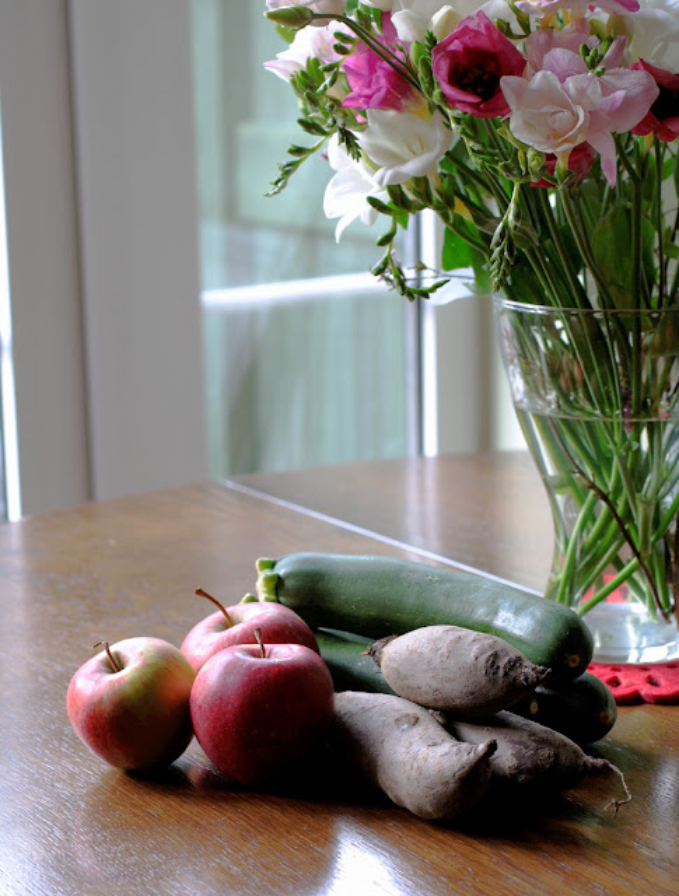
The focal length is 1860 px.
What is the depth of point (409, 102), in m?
1.03
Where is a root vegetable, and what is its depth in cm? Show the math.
Location: (529, 752)
Edges: (437, 717), (626, 788)
Size in pixels = √((626 − 437)² + (788 − 717)²) = 202 px
True size ≈ 10.0 cm
Distance = focal length × true size ÷ size in pixels = 1860 × 10.0 ÷ 202 = 92.1 cm
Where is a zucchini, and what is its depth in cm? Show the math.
Location: (423, 604)
Edges: (258, 570), (591, 637)
Size in pixels = √((591 − 258)² + (637 − 570)²) = 340 px
True size ≈ 19.1 cm
Distance = focal length × true size ÷ size in pixels = 1860 × 19.1 ÷ 340 = 104.5 cm
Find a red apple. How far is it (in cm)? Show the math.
Location: (261, 709)
Edges: (207, 756), (319, 657)
Size in pixels = √((319 − 207)² + (756 − 657)²) = 149 px
True size ≈ 7.6 cm
Distance = focal length × true size ÷ size in pixels = 1860 × 7.6 ÷ 149 = 94.9 cm
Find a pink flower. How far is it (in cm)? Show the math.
Location: (476, 66)
Edges: (473, 17), (478, 116)
Size in pixels = √((478 − 473)² + (116 − 17)²) = 99 px
True size ≈ 5.2 cm
Distance = focal length × true size ÷ size in pixels = 1860 × 5.2 ÷ 99 = 97.7 cm
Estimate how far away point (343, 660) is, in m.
1.04
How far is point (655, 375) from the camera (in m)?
1.10
